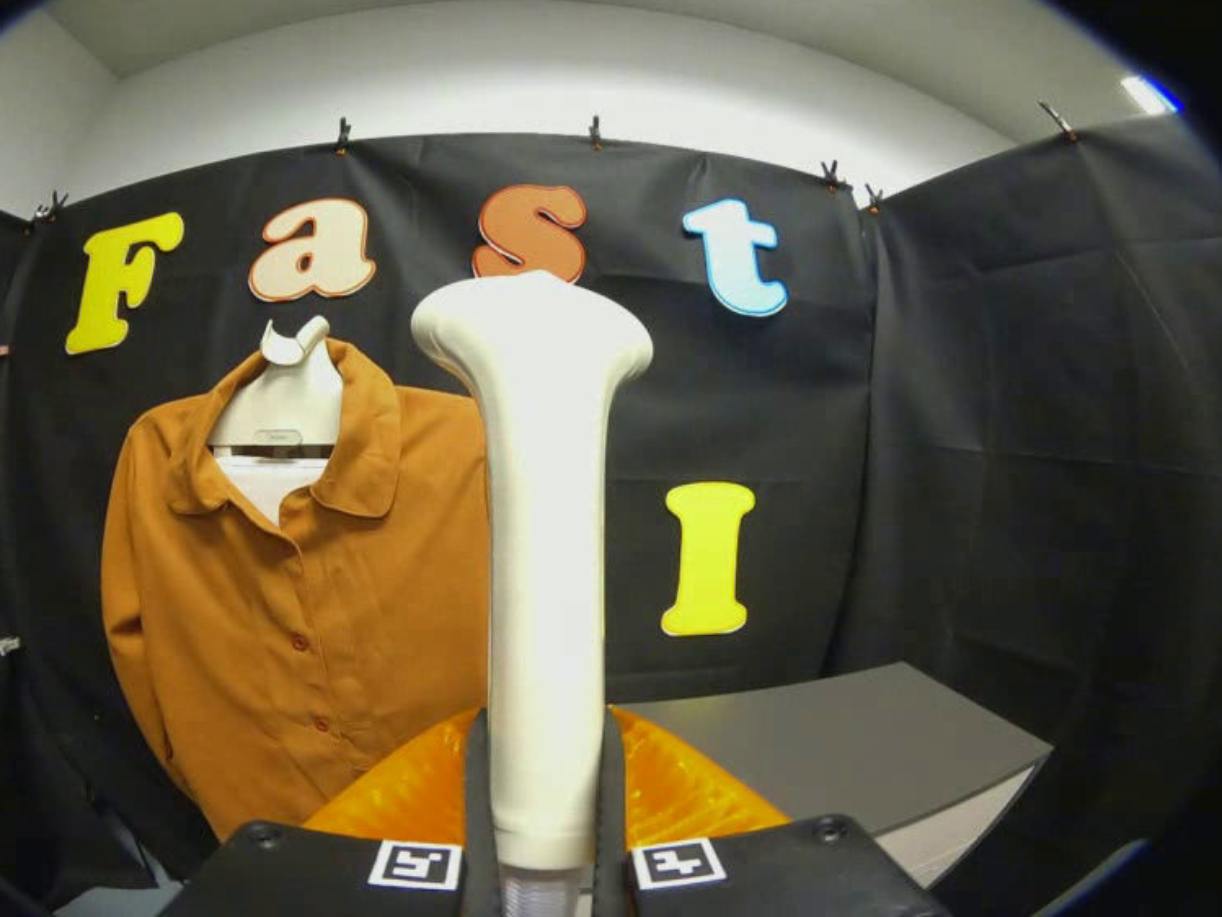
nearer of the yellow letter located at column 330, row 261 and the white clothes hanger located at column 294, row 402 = The white clothes hanger.
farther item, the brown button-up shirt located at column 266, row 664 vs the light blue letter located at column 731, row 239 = The light blue letter.
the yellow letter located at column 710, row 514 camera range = 912 millimetres.
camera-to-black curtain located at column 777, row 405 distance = 918 millimetres.
